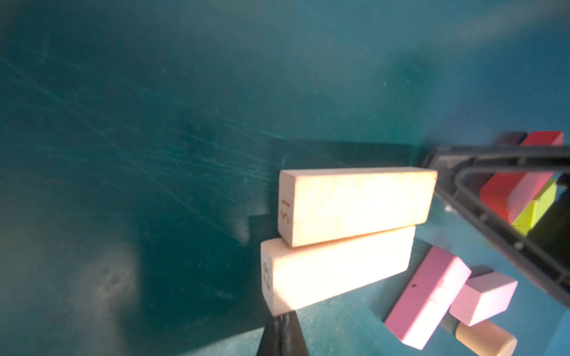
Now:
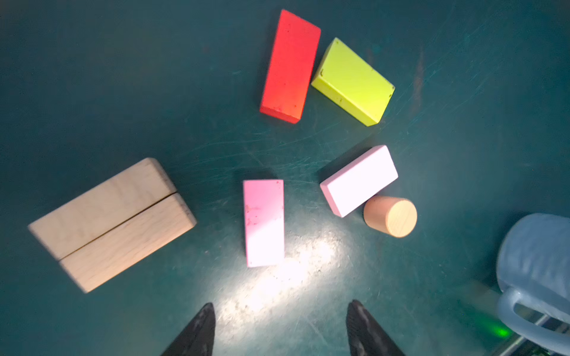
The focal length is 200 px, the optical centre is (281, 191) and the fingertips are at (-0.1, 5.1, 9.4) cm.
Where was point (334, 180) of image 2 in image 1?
[487, 291]
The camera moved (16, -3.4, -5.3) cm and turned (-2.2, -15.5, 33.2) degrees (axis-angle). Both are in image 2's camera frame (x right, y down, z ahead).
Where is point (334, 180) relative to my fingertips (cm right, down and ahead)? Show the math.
In image 1: (487, 291)
Lens distortion: small
Without the rotation = (487, 291) rotated by (2.2, 15.5, -33.2) degrees = (680, 118)
Shift in x = 680 - 334 = 346 px
Pixels from centre = 680 - 281 = 399 px
Depth = (focal length * move right - pixels from centre * move ahead) / shift = (200 * 16 - 399 * (-5.3)) / 346 = (3200 - (-2114.7)) / 346 = 5314.7 / 346 = 15.4 cm
Right of the camera = (x - centre x) * depth / focal length = (334 - 281) * 15.4 / 200 = 4.1 cm
Down from the camera = (y - centre y) * depth / focal length = (180 - 191) * 15.4 / 200 = -0.8 cm
Offset = (right, down, depth) - fingertips = (4.1, -0.8, 15.4) - (-0.1, 5.1, 9.4) = (4.2, -5.9, 6.0) cm
Between the fingers? no
